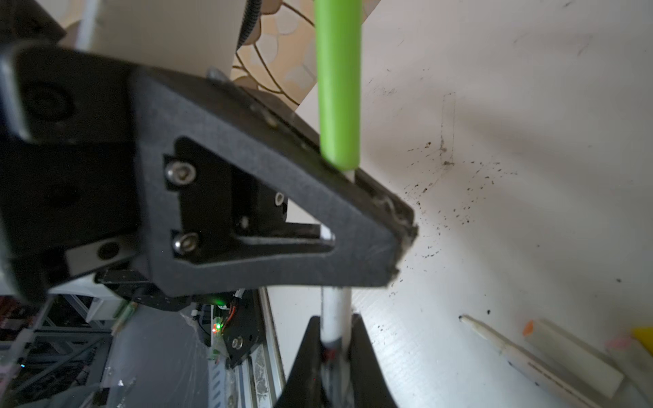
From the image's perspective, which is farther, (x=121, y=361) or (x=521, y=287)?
(x=121, y=361)

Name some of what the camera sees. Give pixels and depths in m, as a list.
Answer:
- white barrel (335, 311): 0.069 m

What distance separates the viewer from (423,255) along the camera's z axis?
0.662 ft

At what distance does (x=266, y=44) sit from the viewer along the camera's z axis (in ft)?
1.508

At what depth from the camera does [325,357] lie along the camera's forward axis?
70 mm

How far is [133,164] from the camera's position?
0.070m

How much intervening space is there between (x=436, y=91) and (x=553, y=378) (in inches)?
9.80

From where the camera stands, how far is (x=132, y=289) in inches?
9.24

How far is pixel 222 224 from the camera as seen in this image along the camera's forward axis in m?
0.079

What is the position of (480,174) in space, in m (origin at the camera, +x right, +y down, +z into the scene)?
(0.125, -0.019, 0.197)

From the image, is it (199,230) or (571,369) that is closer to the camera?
(199,230)

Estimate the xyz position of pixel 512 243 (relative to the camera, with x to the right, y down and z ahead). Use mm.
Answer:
(128, 31, 165)

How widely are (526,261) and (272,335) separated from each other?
26.3cm

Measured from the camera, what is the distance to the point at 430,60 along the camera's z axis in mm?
290

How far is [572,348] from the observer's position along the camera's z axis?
0.414 feet

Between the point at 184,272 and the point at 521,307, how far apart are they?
19.1cm

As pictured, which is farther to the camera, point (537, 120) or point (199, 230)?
point (537, 120)

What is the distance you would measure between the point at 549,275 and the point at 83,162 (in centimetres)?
23.0
